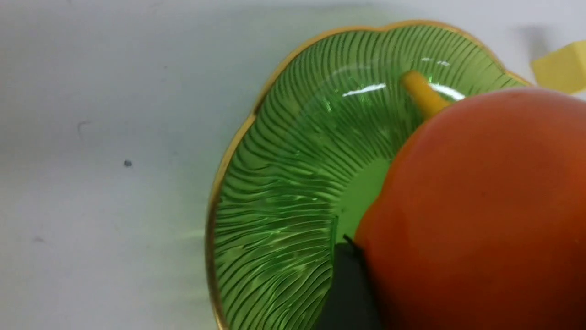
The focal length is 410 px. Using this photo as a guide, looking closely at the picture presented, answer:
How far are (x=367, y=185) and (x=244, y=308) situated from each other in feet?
0.312

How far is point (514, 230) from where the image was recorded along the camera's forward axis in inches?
3.20

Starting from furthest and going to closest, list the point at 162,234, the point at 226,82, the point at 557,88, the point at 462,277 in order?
the point at 557,88, the point at 226,82, the point at 162,234, the point at 462,277

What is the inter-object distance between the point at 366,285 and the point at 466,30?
0.900 ft

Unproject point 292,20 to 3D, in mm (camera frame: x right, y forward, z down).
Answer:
(-1, 238, -86)

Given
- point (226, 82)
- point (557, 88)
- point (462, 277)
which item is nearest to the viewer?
point (462, 277)

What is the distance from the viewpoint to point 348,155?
222 mm

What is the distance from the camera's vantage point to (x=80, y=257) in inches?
6.66

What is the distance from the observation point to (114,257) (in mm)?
175

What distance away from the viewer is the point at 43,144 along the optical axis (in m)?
0.171

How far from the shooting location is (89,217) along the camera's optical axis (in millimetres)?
173

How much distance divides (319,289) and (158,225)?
0.270 ft

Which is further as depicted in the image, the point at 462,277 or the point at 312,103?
the point at 312,103

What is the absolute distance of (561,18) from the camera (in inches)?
14.74

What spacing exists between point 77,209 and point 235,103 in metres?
0.087

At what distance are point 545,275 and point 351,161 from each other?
149 millimetres

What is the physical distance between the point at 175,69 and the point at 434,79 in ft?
0.458

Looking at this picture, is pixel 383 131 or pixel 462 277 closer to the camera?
pixel 462 277

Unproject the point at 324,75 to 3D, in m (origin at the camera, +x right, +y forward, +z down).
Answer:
(0.015, 0.205, -0.047)

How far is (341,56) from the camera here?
8.17 inches

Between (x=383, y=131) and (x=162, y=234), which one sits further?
(x=383, y=131)

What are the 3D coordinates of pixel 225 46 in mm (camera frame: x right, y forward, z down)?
(-36, 215, -64)

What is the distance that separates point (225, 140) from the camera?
0.204 m
